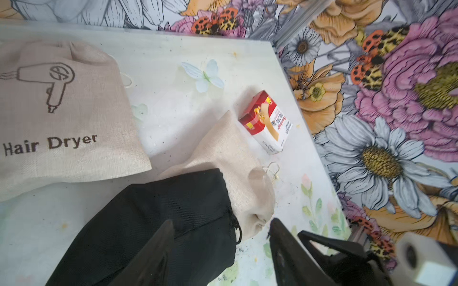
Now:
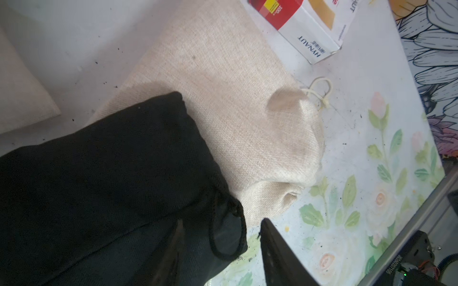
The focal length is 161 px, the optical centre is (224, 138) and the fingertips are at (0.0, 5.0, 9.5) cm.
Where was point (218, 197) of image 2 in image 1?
[229, 217]
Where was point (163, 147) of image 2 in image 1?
[208, 191]
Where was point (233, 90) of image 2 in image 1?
[235, 167]
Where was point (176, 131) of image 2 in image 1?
[217, 184]
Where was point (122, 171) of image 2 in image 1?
[188, 200]
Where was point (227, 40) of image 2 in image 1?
[233, 145]
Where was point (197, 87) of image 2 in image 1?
[222, 165]
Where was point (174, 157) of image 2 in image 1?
[212, 196]
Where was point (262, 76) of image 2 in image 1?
[246, 162]
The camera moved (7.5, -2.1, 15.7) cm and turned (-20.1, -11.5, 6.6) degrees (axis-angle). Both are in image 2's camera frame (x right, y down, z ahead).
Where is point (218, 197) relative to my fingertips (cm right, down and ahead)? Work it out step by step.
Same point in image 1: (229, 217)
Lens distortion: small
With the camera's turn undone = (229, 217) rotated by (20.1, 11.5, -6.6) degrees = (266, 153)
Parallax in x = 266 - 218 = 48 px
Pixels from centre = 266 - 224 = 42 px
Depth = (focal length * move right - pixels from centre * move ahead) / parallax = (161 * 7.5 - 42 * 15.7) / 48 = (1207.5 - 659.4) / 48 = 548.1 / 48 = 11.4 cm
Right of the camera ≈ -0.4 cm
Down from the camera ≈ 4.0 cm
From the fingertips = (right, down, depth) - fingertips = (-0.4, 4.0, 11.4) - (0.0, 5.0, 9.5) = (-0.4, -1.0, 1.9) cm
Between the fingers? no
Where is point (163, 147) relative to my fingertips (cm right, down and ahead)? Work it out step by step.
Same point in image 1: (208, 191)
Lens distortion: small
With the camera's turn undone = (208, 191) rotated by (20.1, 11.5, -6.6) degrees = (243, 132)
Parallax in x = 243 - 163 = 80 px
Pixels from centre = 243 - 224 = 19 px
Depth = (focal length * move right - pixels from centre * move ahead) / parallax = (161 * 7.5 - 19 * 15.7) / 80 = (1207.5 - 298.3) / 80 = 909.2 / 80 = 11.4 cm
Right of the camera = (x - centre x) * depth / focal length = (163 - 224) * 11.4 / 161 = -4.3 cm
Down from the camera = (y - centre y) * depth / focal length = (147 - 138) * 11.4 / 161 = 0.6 cm
From the fingertips = (right, down, depth) - fingertips = (-4.3, 0.6, 11.4) - (0.0, 5.0, 9.5) = (-4.3, -4.4, 1.9) cm
Between the fingers? no
